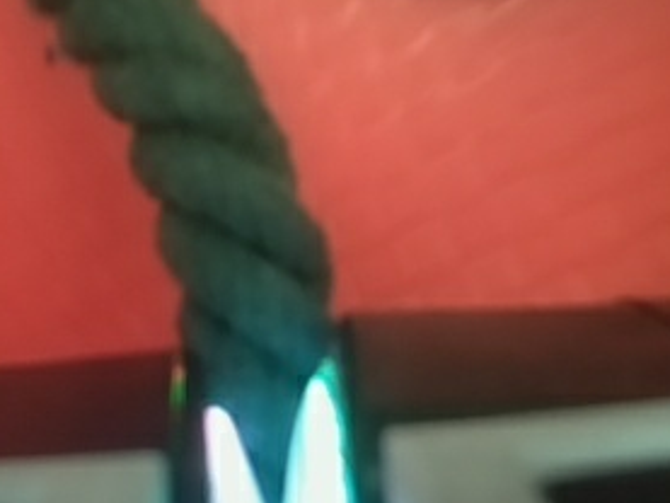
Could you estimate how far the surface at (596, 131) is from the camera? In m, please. roughly 0.130 m
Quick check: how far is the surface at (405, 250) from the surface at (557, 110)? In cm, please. roughly 3.3 cm
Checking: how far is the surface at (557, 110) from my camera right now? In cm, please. roughly 12.9 cm
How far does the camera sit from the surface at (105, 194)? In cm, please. roughly 12.4 cm
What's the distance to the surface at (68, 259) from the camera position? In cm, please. roughly 12.5 cm
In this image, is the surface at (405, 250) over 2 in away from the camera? yep
